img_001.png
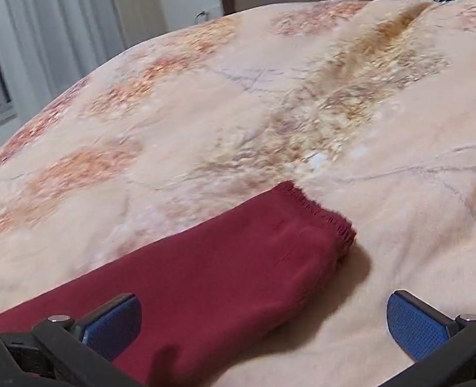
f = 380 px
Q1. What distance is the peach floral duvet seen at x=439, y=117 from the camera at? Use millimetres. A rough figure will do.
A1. 181

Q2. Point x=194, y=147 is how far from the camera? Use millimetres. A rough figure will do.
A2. 325

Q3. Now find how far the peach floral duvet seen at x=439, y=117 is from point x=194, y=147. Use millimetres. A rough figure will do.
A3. 203

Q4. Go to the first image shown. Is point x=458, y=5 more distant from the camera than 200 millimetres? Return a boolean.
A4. True

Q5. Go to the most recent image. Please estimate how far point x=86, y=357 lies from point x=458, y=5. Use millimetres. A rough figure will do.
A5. 411

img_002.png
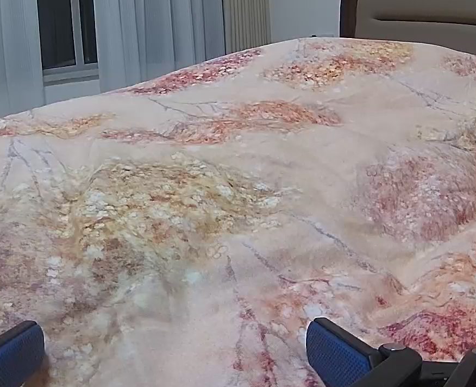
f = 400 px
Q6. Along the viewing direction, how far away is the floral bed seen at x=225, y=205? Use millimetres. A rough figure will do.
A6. 244

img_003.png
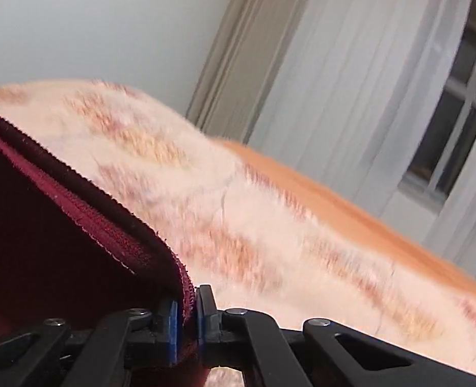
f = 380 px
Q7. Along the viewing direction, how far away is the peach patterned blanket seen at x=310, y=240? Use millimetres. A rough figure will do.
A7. 623

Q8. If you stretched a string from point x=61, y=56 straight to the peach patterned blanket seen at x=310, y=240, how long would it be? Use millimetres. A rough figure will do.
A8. 1625

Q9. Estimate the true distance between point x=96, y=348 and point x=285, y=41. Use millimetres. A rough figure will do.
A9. 2785

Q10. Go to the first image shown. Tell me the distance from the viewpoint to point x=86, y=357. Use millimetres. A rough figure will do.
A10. 71

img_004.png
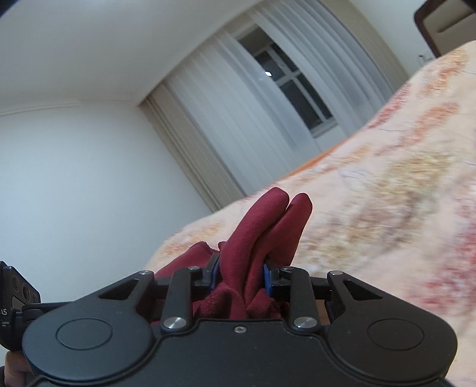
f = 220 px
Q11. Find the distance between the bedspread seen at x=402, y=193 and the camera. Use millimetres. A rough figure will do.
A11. 247

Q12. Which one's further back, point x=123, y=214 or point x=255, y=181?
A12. point x=255, y=181

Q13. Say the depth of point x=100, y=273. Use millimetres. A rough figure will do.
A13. 1378

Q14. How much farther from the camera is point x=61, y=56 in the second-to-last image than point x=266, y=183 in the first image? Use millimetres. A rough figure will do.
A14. 1421

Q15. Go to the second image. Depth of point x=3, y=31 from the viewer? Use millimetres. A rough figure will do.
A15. 2007

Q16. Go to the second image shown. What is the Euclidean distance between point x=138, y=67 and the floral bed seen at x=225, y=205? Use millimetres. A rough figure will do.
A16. 2434

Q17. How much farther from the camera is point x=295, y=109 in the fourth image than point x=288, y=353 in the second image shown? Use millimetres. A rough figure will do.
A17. 2261

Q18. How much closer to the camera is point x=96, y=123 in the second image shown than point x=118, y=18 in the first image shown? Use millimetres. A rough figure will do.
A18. 1865

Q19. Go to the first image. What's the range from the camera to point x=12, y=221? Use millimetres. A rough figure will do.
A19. 293

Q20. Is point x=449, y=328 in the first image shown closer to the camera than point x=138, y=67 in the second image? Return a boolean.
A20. True

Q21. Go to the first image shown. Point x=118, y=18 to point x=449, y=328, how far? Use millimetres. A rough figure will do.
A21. 2730

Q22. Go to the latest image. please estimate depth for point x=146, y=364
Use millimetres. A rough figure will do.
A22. 38

